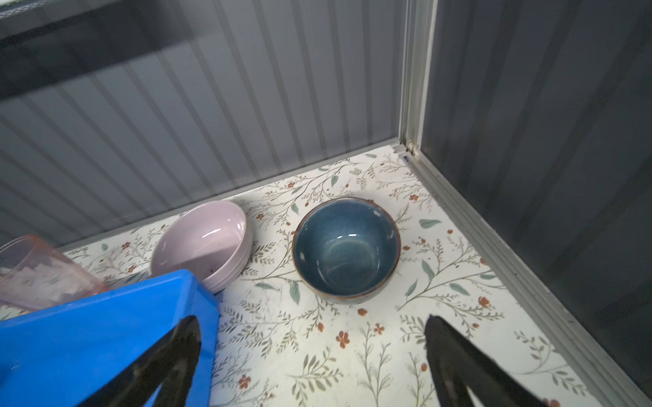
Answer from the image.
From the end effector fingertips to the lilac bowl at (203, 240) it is 39.5 cm.
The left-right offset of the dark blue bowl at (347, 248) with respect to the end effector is 5.4 cm to the right.
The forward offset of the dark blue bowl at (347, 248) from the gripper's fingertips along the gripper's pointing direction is 22.4 cm.
